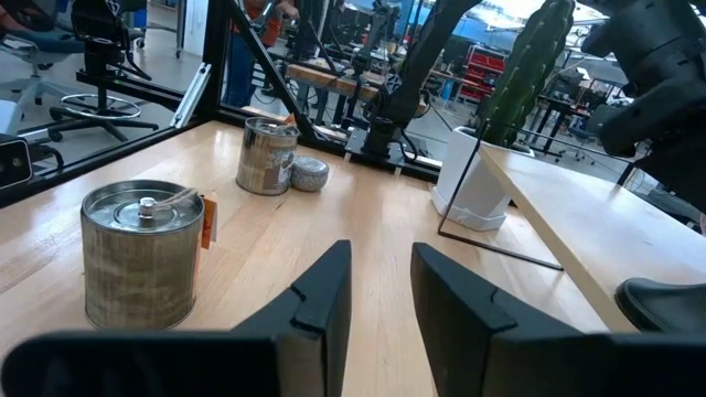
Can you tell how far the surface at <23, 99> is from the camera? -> 242.9 cm.
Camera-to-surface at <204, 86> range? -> 69.6 cm.
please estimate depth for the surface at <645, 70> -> 30.5 cm.
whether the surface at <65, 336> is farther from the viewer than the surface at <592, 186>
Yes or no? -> No.
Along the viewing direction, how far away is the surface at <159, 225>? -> 23.6 cm.
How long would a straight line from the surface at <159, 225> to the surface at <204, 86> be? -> 54.1 cm.
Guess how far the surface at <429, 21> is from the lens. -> 61.0 cm.
